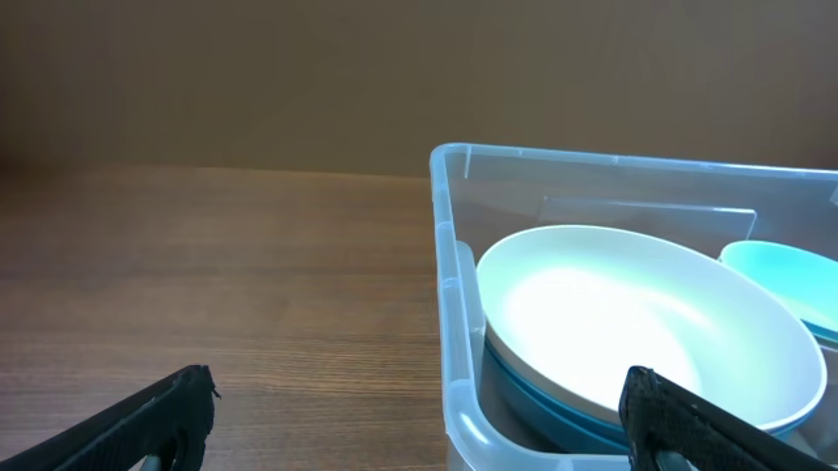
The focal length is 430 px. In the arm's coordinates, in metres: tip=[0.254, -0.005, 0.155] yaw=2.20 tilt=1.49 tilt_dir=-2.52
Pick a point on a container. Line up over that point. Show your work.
Container: at (705, 204)
Where the gripper would land: below the picture
Offset right in the picture ≈ 0.253 m
Offset up in the picture ≈ 0.265 m
Picture right, in the arm's axes = (cos(yaw), sin(yaw)) = (cos(2.20), sin(2.20)) = (-0.589, 0.808)
Picture up, in the arm's axes = (-sin(yaw), cos(yaw)) = (-0.808, -0.589)
Move = offset right × picture right + offset up × picture up = 0.253 × (-0.589, 0.808) + 0.265 × (-0.808, -0.589) = (-0.363, 0.048) m
Goal = tip + move = (0.254, -0.005) + (-0.363, 0.048) = (-0.109, 0.043) m
Length of the move = √((-0.363)² + 0.048²) = 0.366 m
Already lined up (within 0.02 m)? 0.366 ≥ 0.02, so no
